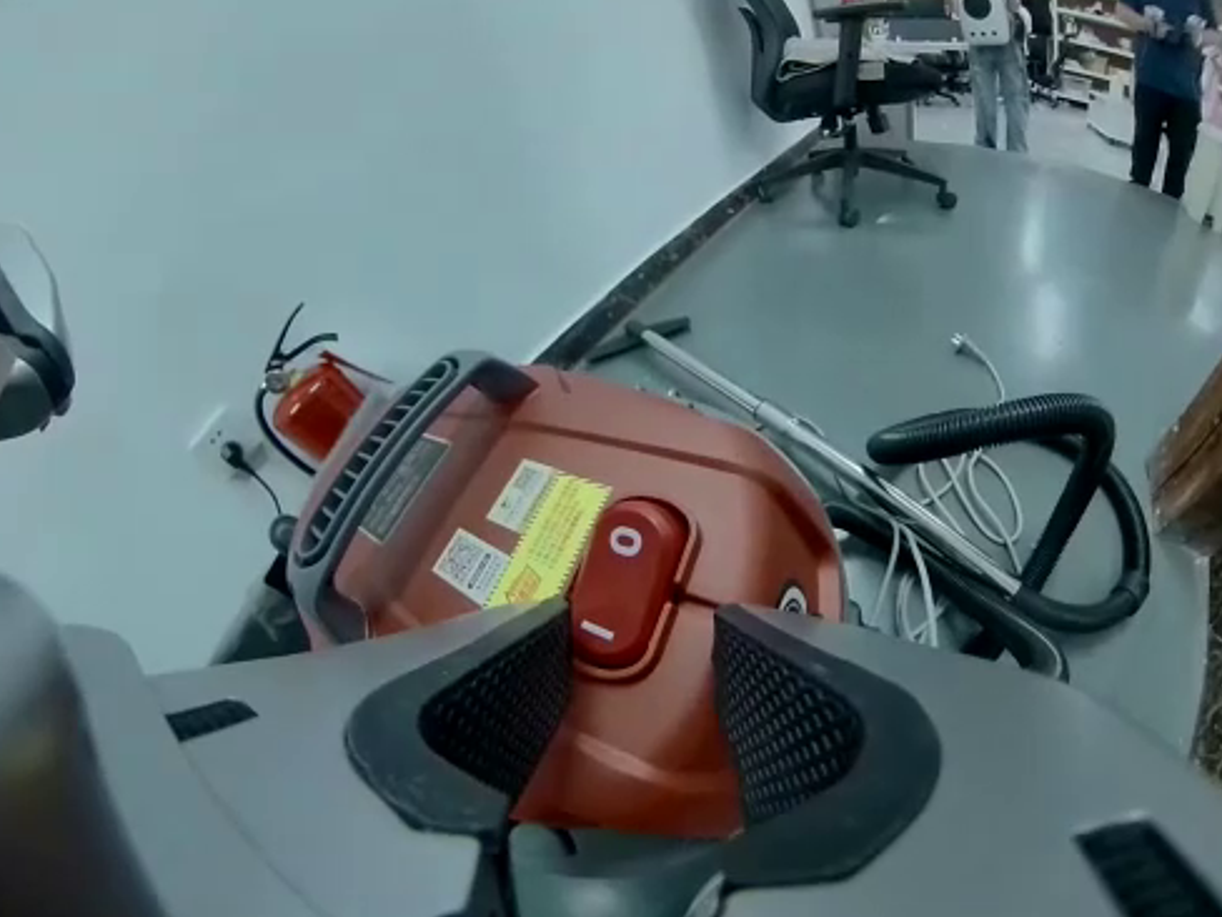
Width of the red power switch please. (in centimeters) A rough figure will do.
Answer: 3 cm.
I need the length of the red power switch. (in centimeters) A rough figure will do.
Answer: 6 cm.
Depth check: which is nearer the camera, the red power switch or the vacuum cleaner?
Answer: The red power switch.
